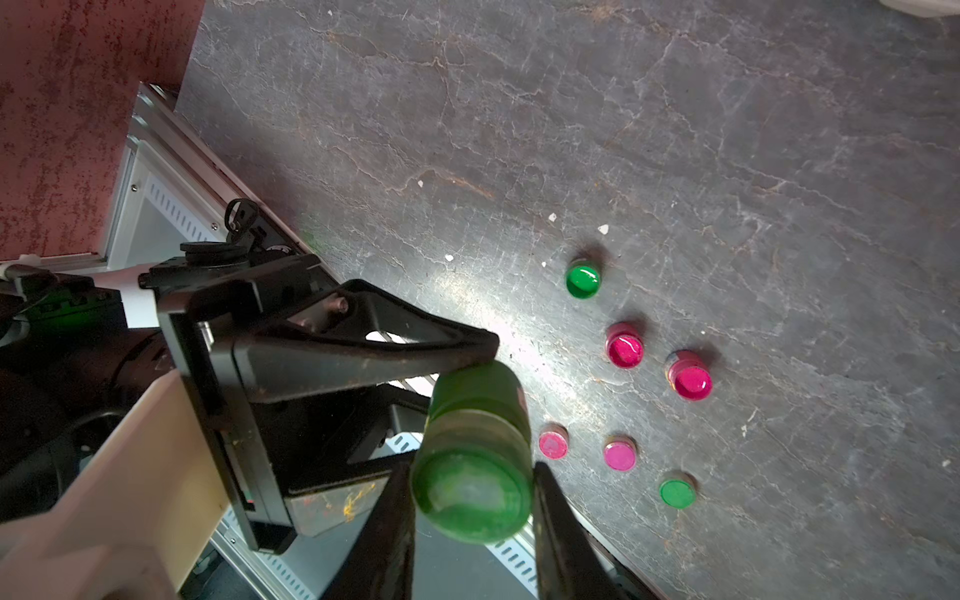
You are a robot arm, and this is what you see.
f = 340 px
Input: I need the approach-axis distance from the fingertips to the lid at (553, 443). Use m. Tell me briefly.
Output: Around 0.199 m to go.
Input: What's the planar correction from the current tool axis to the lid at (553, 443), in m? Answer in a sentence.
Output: The gripper should go 0.085 m to the right and 0.213 m down.
